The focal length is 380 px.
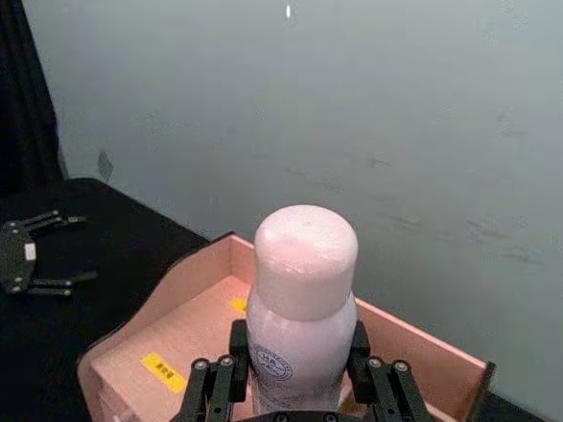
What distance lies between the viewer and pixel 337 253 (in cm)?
11.0

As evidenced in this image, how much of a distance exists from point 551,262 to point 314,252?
33.4 centimetres

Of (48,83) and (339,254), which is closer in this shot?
(339,254)

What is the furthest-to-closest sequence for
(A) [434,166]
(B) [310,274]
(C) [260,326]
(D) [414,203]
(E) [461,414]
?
(D) [414,203]
(A) [434,166]
(E) [461,414]
(C) [260,326]
(B) [310,274]

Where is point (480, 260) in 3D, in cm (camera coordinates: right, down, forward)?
(20.1, 5.0, 38.1)

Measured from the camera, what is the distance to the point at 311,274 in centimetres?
10.8

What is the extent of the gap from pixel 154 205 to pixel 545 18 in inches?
25.85

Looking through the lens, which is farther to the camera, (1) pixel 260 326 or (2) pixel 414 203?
(2) pixel 414 203

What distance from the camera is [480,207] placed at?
0.364 m

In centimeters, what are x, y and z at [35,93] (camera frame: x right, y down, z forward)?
(-56.1, -26.9, 85.5)

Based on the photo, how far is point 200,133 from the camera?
22.97 inches

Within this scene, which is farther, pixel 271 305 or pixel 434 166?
pixel 434 166

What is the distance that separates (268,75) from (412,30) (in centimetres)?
18.2

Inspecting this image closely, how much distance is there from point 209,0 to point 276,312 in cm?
48.1

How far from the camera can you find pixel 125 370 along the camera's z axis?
1.045ft

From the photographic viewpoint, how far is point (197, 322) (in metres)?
0.373

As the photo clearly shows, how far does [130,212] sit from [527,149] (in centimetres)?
65.2

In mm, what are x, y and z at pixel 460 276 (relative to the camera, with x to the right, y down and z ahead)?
(190, 70, 400)

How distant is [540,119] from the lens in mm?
310

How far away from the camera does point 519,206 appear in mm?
343

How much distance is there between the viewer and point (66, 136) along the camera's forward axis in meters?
0.894

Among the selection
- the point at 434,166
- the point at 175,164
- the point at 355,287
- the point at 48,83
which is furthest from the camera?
the point at 48,83

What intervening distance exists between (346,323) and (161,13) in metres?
0.566
